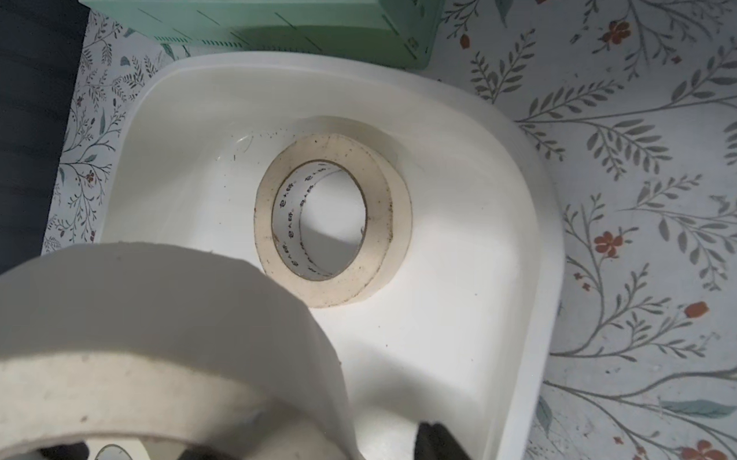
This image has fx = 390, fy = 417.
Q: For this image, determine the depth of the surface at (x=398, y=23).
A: Approx. 24 centimetres
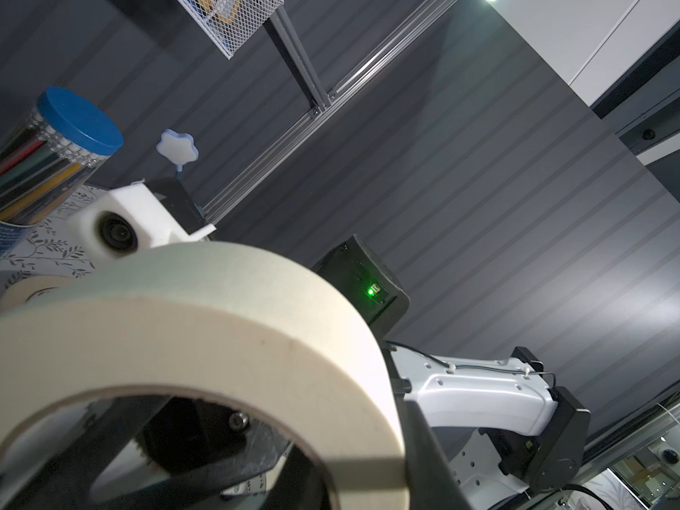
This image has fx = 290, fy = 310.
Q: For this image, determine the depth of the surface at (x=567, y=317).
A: Approx. 65 centimetres
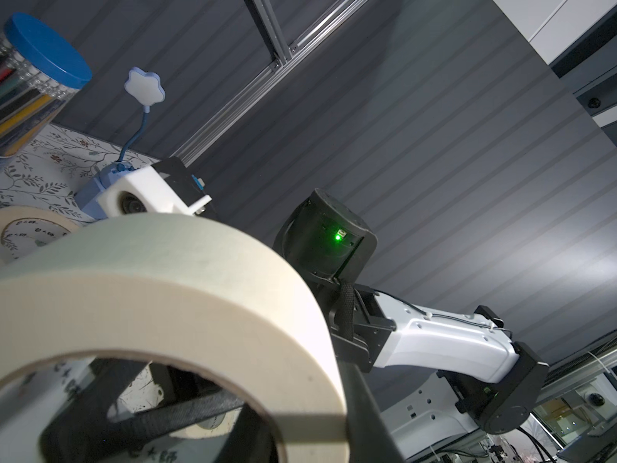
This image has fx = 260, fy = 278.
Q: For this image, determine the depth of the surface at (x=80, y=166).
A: Approx. 48 centimetres
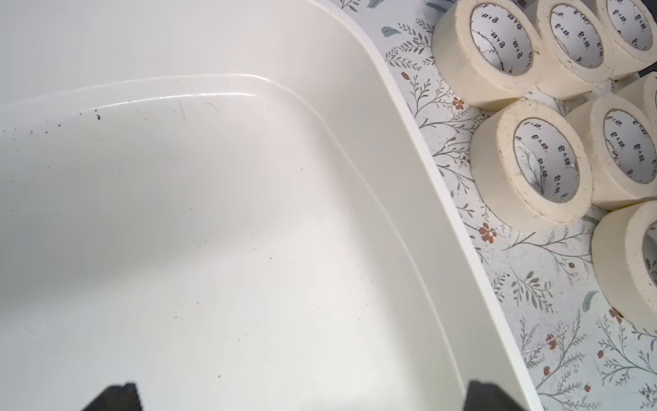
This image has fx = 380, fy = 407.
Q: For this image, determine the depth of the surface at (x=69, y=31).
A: Approx. 20 centimetres
